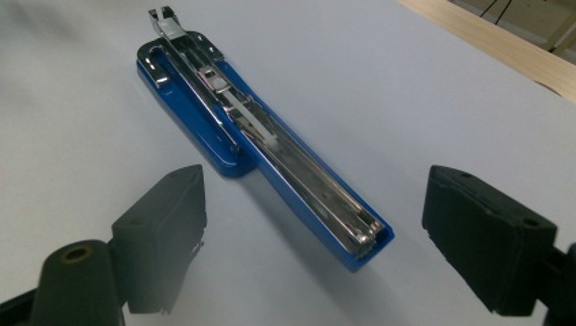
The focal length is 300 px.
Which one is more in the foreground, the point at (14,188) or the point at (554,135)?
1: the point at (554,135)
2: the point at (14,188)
2: the point at (14,188)
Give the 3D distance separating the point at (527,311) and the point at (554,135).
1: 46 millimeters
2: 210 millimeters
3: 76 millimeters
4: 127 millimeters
2: 210 millimeters
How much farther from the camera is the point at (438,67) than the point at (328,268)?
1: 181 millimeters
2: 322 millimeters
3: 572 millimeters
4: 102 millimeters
4: 102 millimeters
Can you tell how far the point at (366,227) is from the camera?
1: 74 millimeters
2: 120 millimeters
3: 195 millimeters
2: 120 millimeters
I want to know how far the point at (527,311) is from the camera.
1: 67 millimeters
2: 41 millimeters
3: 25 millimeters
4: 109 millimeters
1: 67 millimeters
